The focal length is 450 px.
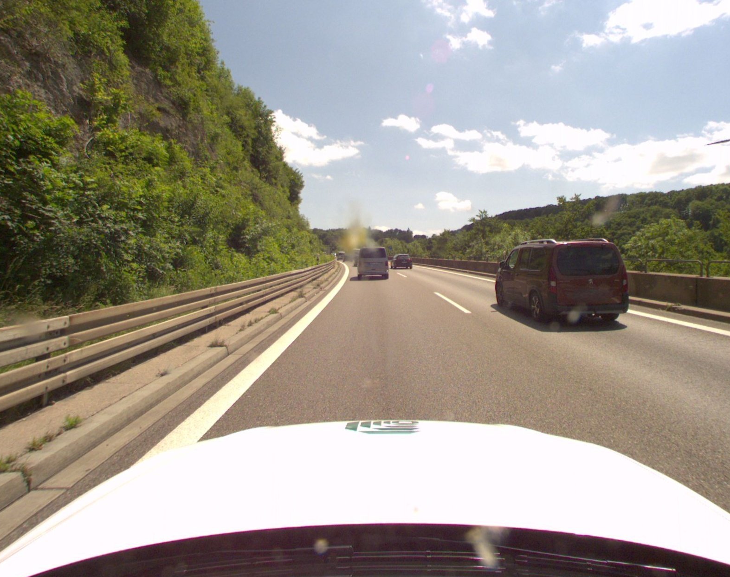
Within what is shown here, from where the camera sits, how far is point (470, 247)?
2471 inches

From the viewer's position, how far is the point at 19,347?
3.90m

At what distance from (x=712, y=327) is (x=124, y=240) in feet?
37.7

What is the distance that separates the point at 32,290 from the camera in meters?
7.79

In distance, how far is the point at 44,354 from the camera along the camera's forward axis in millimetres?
4204

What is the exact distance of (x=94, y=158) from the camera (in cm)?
1165

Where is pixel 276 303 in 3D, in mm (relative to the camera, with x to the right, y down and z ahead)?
(-2483, 385, 12877)

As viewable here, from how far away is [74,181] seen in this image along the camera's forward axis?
9.28 m

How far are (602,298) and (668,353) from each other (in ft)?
7.12

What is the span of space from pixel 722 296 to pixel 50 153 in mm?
14848

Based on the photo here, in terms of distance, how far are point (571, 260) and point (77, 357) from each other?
809 cm

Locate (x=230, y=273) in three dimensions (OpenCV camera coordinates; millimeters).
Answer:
(-3667, -432, 12462)

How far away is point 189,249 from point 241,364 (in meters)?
6.27

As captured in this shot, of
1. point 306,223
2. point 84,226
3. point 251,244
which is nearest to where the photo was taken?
point 84,226

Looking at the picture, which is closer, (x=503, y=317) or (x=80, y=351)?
(x=80, y=351)

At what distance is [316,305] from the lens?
44.9ft

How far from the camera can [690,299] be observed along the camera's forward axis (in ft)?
36.7

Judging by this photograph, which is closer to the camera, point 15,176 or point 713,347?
point 713,347

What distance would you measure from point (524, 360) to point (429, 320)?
4.04m

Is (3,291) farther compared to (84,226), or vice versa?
(84,226)

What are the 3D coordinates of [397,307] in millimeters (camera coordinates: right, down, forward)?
(919, 497, 12872)

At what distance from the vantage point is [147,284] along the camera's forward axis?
370 inches

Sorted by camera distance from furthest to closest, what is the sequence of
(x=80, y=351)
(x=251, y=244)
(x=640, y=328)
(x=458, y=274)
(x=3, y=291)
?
(x=458, y=274), (x=251, y=244), (x=640, y=328), (x=3, y=291), (x=80, y=351)
